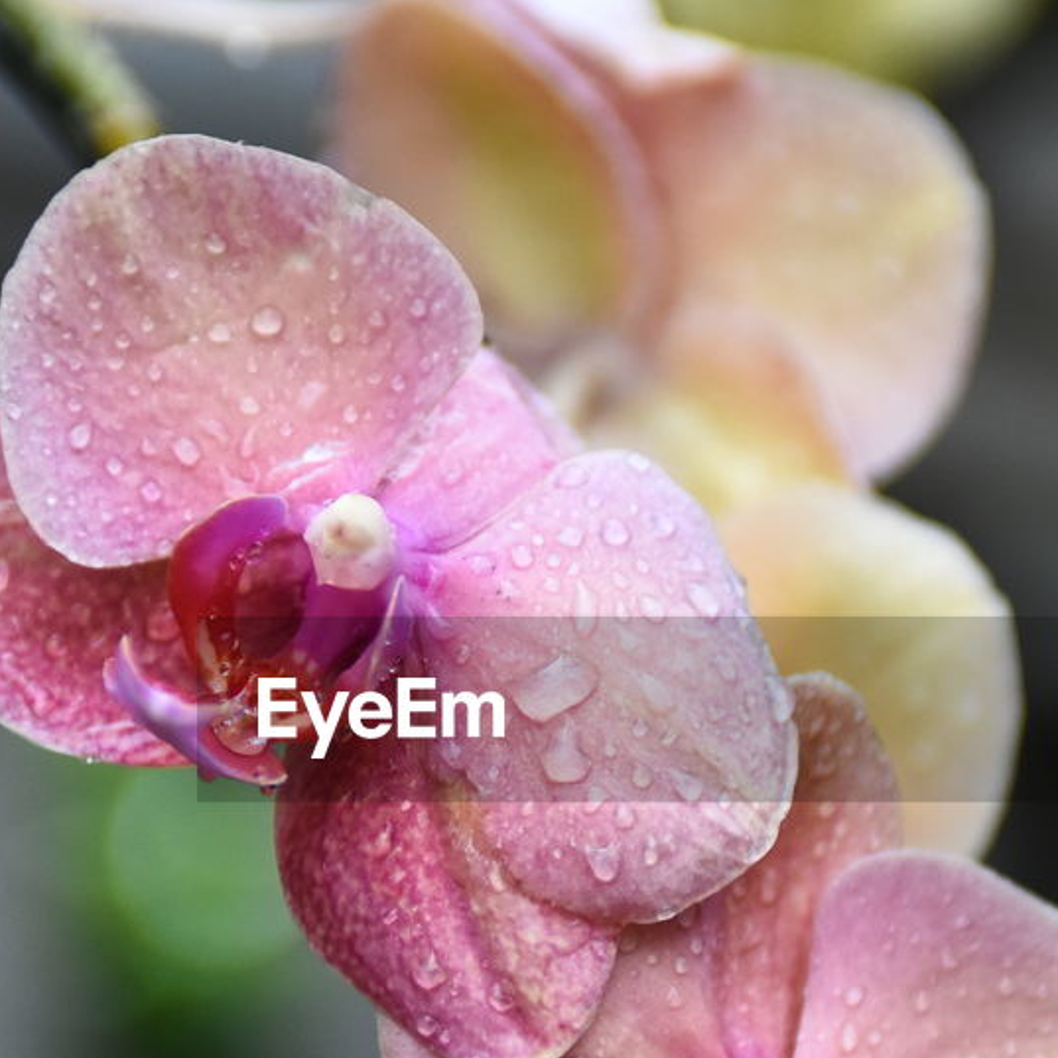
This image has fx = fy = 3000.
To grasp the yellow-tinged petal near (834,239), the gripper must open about 3.8 cm.
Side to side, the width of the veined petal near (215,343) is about 3.5 cm.
